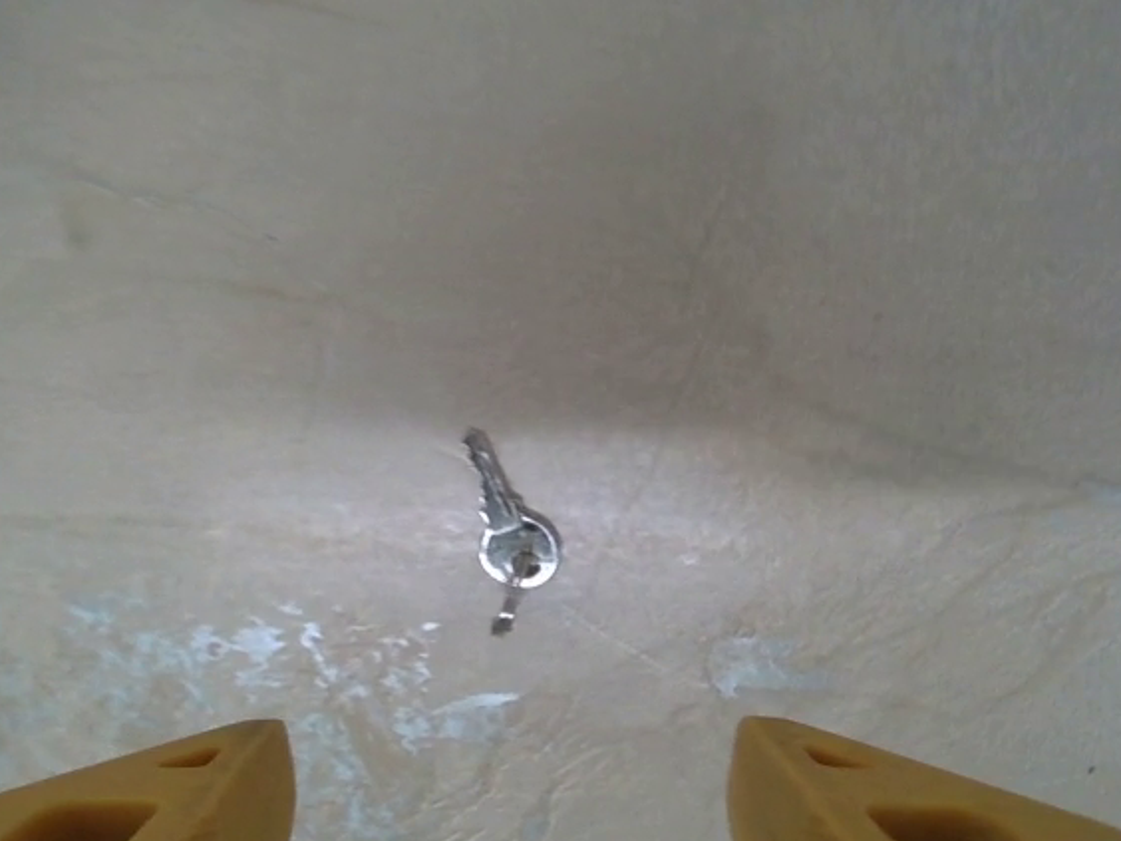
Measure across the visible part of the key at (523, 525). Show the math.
Actual span ≈ 1.3 cm
Opposite edges: (483, 532), (552, 521)
Span in the image = √((552 - 483)² + (532 - 521)²) = 70 px
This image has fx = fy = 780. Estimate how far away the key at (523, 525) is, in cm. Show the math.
Depth = focal length · actual span / span in the image = 780 · 1.3 / 70 = 14.5 cm
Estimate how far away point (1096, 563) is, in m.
0.123
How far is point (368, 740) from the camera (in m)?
0.164
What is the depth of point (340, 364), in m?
0.134
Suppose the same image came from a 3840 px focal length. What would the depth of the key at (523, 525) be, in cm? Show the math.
Depth = focal length · actual span / span in the image = 3840 · 1.3 / 70 = 71.3 cm
